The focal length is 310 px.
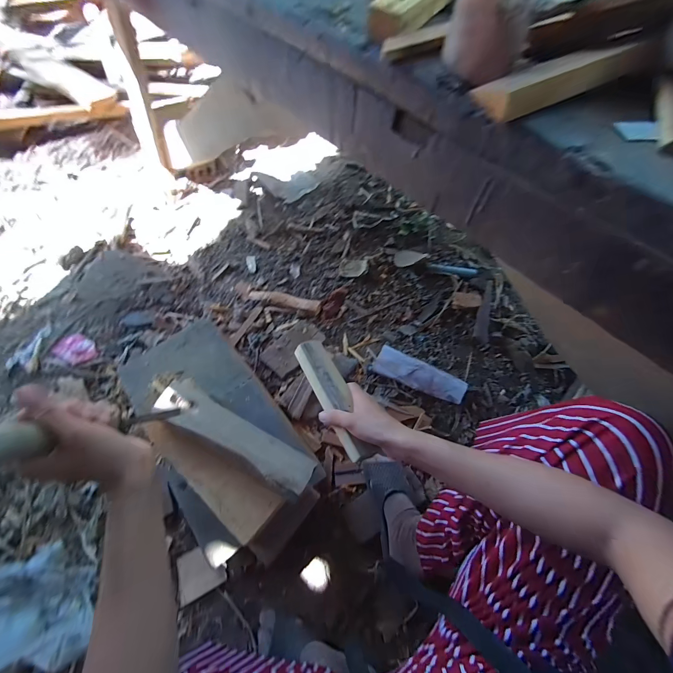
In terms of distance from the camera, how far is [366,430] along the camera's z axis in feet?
1.301

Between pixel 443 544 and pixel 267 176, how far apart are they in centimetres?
121.9

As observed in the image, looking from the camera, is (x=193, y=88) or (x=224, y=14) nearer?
(x=224, y=14)

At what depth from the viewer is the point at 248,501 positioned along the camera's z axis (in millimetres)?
475

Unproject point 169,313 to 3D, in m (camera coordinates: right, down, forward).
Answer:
(-0.484, -0.067, 0.885)

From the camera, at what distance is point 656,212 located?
268 millimetres

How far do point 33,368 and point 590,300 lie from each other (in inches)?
46.16

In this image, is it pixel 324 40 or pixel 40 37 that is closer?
pixel 324 40

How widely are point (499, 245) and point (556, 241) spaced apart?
0.064 meters

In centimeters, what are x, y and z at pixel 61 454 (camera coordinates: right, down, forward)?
(-24.1, 10.4, 26.8)

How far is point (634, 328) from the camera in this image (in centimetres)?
32.5

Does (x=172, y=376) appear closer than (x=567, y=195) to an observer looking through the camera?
No

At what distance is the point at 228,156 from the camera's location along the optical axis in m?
1.197

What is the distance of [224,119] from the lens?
74.0 centimetres

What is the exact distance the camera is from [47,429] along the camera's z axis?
26.2cm

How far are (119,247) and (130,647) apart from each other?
1041 millimetres

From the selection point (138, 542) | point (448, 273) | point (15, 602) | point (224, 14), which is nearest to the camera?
point (138, 542)

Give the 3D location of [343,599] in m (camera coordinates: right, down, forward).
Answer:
(0.013, 0.490, 0.569)

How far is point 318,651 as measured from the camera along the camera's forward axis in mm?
492

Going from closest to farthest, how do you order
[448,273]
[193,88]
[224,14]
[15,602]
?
[224,14], [15,602], [448,273], [193,88]

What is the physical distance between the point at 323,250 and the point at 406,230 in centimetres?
28.8

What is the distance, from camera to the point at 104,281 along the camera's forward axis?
909mm

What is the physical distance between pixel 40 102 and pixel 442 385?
179.3 centimetres
